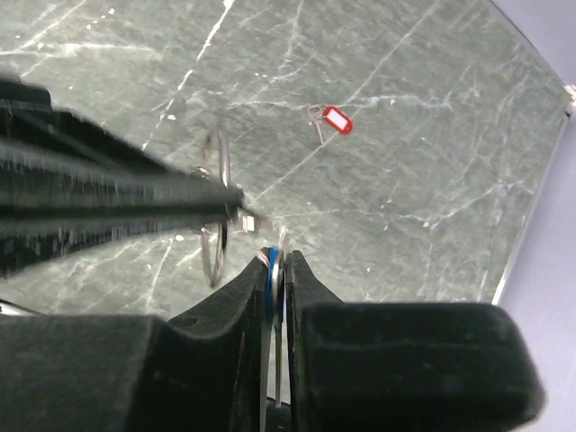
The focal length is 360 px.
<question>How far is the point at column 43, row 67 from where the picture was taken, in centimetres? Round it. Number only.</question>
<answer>37</answer>
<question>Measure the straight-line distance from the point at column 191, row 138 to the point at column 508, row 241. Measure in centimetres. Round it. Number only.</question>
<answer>56</answer>
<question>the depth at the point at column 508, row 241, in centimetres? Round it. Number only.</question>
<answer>62</answer>
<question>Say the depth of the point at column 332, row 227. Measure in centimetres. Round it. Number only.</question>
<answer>49</answer>
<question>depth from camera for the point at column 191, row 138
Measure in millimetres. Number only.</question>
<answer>422</answer>
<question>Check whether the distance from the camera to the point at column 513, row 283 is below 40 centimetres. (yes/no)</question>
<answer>No.</answer>
